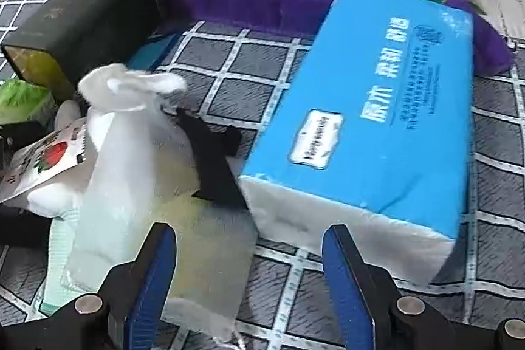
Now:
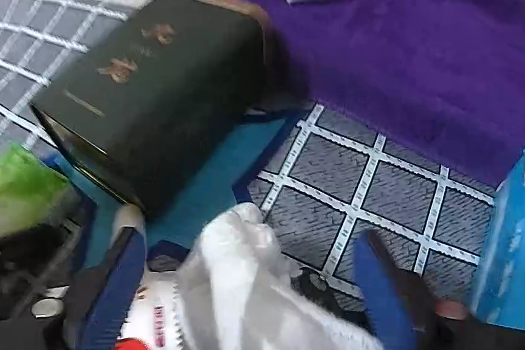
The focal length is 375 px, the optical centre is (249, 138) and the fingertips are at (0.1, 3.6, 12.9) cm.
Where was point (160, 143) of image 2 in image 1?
[81, 52]
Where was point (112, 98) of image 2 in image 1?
[49, 27]
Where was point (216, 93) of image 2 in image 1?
[118, 20]
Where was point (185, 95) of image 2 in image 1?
[93, 19]
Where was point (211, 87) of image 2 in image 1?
[112, 15]
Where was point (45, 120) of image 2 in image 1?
[8, 55]
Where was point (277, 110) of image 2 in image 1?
[170, 31]
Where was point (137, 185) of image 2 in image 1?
[71, 79]
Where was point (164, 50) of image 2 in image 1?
out of view
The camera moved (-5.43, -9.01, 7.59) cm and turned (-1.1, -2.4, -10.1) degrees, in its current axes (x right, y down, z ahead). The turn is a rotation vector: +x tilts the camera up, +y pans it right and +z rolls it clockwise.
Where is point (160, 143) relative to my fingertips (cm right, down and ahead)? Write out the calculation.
Match in image 1: (81, 52)
Lens distortion: too large to triangulate
Estimated depth ≈ 16.5 cm
Right of the camera = (x - centre x) * depth / focal length = (160 - 249) * 16.5 / 375 = -3.9 cm
Down from the camera = (y - centre y) * depth / focal length = (143 - 138) * 16.5 / 375 = 0.2 cm
From the fingertips = (right, down, depth) - fingertips = (-3.9, 0.2, 16.5) - (0.1, 3.6, 12.9) = (-4.0, -3.4, 3.6) cm
Between the fingers? no
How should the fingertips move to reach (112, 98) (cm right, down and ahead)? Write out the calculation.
Match in image 1: (49, 27)
Lens distortion: too large to triangulate
Estimated depth ≈ 16.4 cm
Right of the camera ≈ -6.3 cm
Down from the camera ≈ -1.8 cm
From the fingertips = (right, down, depth) - fingertips = (-6.3, -1.8, 16.4) - (0.1, 3.6, 12.9) = (-6.4, -5.4, 3.5) cm
Between the fingers? no
